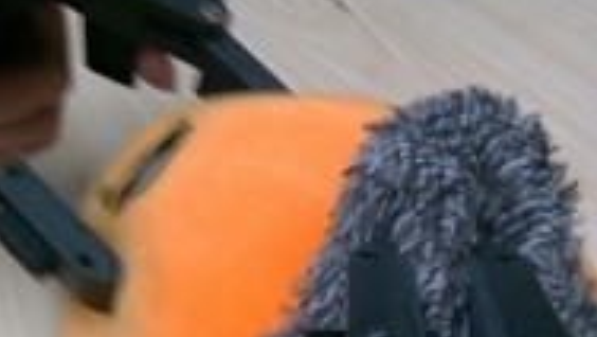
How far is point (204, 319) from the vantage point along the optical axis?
136 mm

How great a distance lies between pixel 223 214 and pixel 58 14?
12.1cm

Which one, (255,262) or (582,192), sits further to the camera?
(582,192)

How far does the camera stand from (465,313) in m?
0.089

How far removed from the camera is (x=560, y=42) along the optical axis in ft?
1.133

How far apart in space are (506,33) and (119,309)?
0.903 ft

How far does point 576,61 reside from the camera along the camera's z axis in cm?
33.0

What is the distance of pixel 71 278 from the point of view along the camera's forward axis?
15.4 cm

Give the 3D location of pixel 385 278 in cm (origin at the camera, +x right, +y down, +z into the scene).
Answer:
(1.1, 1.4, 8.6)

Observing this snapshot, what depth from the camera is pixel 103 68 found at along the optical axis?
23.2 cm

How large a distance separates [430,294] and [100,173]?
24.2 cm

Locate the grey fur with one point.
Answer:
[468, 160]

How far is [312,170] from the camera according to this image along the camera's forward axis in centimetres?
14.2

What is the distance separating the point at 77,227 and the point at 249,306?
0.157ft

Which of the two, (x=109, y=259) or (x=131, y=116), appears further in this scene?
(x=131, y=116)

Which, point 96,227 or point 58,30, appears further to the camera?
point 58,30

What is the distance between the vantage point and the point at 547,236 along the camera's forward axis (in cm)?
10.4

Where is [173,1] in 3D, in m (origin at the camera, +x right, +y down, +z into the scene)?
(-0.033, -0.044, 0.194)
